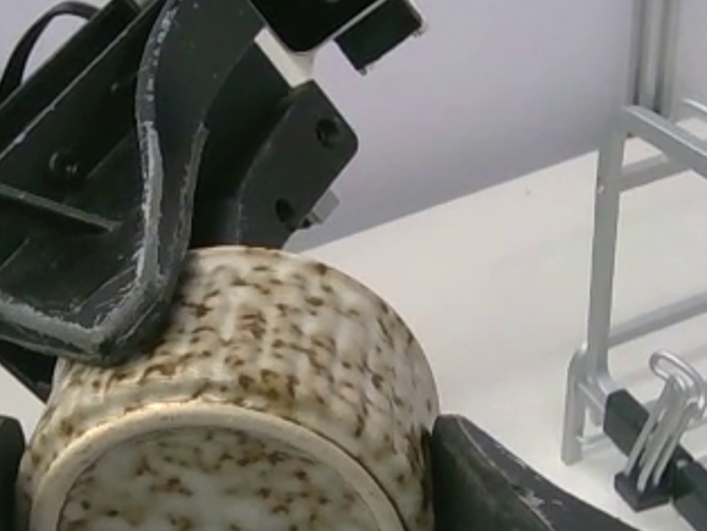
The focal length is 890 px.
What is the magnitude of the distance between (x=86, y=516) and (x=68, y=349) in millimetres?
25

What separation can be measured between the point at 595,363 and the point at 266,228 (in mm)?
331

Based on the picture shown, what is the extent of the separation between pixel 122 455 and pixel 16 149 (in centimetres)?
9.0

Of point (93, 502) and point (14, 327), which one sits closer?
point (93, 502)

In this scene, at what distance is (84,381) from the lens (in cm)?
12.3

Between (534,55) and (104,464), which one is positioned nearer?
(104,464)

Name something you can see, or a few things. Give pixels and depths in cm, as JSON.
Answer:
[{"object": "beige mug", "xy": [235, 460], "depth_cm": 12.0}]

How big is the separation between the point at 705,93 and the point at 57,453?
2.791 ft

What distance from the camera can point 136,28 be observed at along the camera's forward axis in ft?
0.66

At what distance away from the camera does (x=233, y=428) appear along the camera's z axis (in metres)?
0.11

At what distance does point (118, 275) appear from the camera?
134 millimetres

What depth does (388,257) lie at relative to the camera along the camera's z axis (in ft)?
2.47

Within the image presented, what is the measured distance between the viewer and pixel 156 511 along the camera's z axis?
0.404 ft

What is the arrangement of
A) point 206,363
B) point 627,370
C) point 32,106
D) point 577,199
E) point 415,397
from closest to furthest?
point 206,363, point 415,397, point 32,106, point 627,370, point 577,199

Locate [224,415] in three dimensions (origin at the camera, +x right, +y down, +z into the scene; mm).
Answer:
(-17, 19, 112)

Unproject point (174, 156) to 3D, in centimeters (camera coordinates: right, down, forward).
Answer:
(-3.3, -2.0, 15.9)

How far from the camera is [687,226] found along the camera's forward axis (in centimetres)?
74.1

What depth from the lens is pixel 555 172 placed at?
2.743 feet
